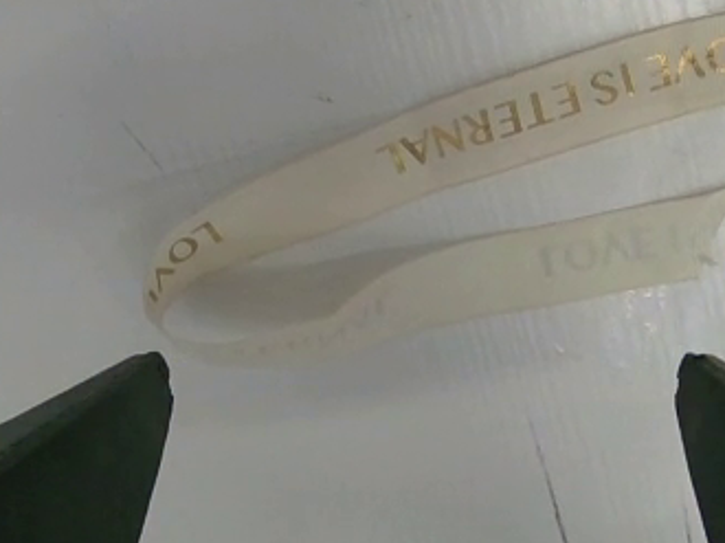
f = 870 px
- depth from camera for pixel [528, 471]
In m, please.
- The camera is 0.281 m from pixel [528, 471].
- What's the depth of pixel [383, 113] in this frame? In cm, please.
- I'd estimate 25.0 cm.
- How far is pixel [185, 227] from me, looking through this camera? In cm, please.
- I'd estimate 26.7 cm.
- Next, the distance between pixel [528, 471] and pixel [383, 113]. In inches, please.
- Estimated: 4.9 in.
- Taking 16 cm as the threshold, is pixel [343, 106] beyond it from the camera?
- yep
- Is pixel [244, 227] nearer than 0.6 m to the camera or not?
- yep
